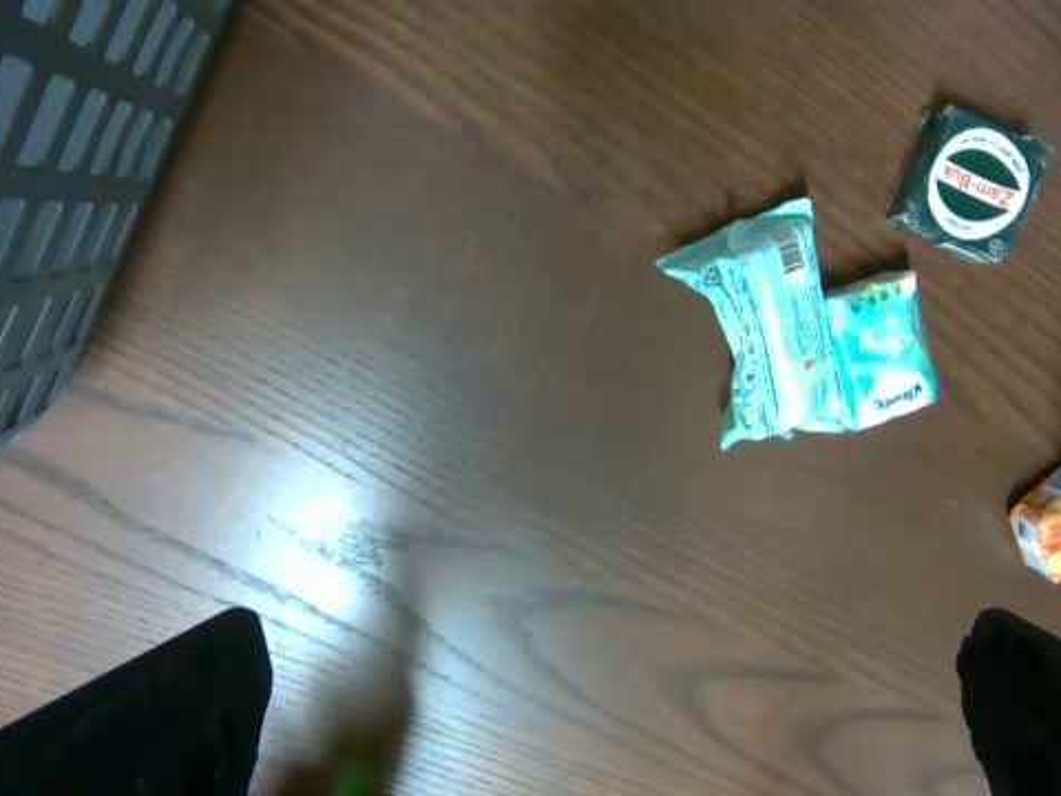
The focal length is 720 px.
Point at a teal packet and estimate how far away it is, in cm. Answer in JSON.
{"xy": [748, 266], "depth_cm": 34.5}
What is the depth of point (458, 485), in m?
0.376
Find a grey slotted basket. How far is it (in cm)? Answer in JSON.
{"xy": [45, 85], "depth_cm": 20.0}
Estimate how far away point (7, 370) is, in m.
0.256
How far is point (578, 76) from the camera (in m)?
0.347
